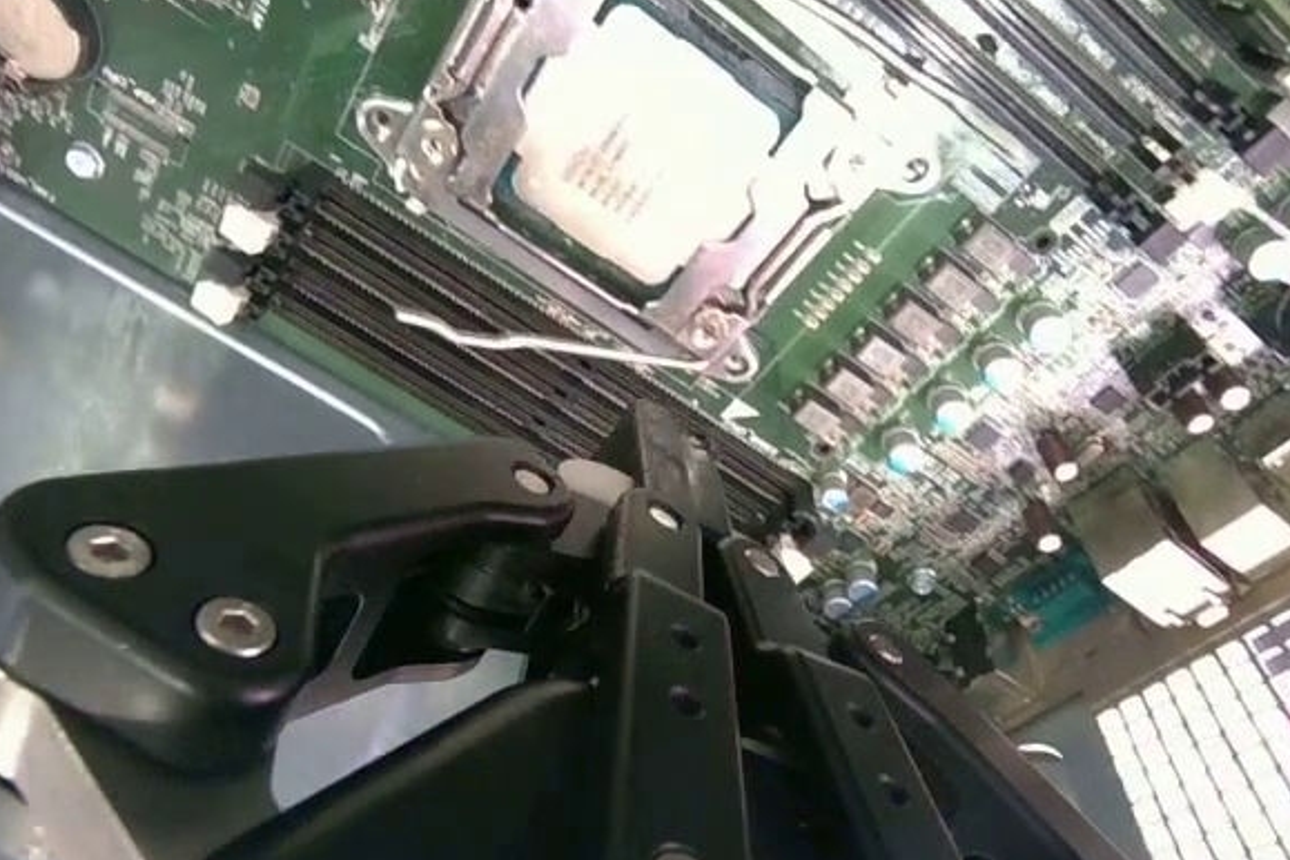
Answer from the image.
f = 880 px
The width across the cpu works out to 48 millimetres.
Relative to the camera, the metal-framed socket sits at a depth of 170 millimetres.
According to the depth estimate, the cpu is 174 millimetres from the camera.
